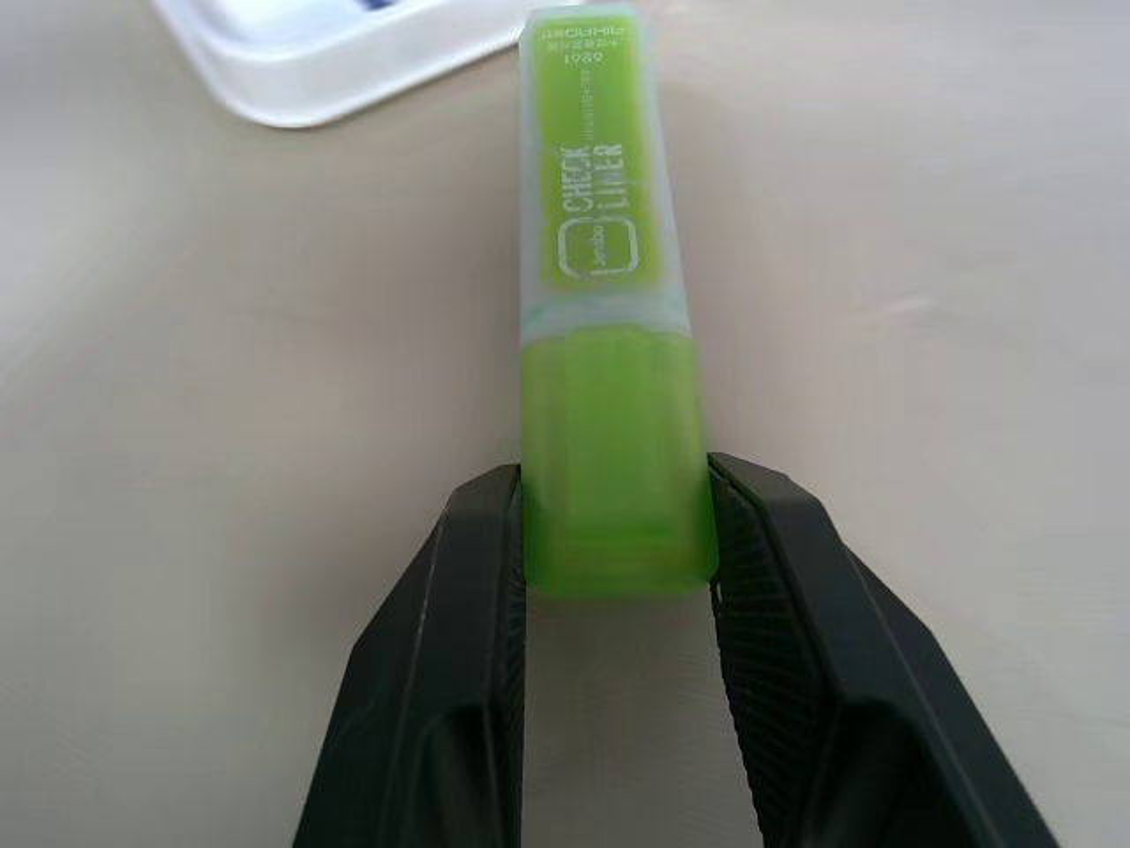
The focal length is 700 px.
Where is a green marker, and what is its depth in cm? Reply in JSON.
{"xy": [608, 336], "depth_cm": 9.2}
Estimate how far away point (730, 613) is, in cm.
7.9
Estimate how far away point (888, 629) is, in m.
0.061
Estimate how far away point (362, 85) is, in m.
0.155
